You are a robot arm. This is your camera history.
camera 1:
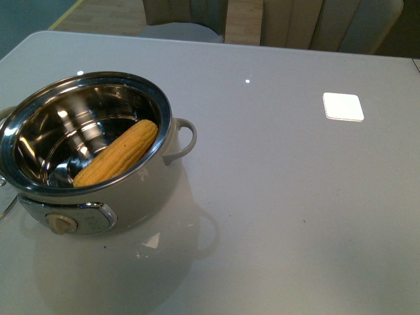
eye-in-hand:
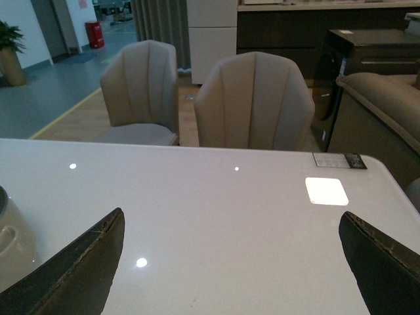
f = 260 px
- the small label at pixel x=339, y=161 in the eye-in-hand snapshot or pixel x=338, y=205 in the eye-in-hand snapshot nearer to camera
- Pixel x=338, y=205 in the eye-in-hand snapshot is closest.
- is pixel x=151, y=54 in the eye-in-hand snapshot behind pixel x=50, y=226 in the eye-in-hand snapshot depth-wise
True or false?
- true
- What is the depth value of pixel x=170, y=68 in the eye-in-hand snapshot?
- Around 1.258 metres.
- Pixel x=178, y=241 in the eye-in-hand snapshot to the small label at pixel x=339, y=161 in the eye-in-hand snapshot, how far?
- It comes to 0.530 metres.
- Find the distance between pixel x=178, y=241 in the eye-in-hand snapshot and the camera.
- I'd say 0.523 metres.
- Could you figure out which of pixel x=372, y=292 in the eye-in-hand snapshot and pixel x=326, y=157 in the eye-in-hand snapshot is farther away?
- The more distant is pixel x=326, y=157 in the eye-in-hand snapshot.
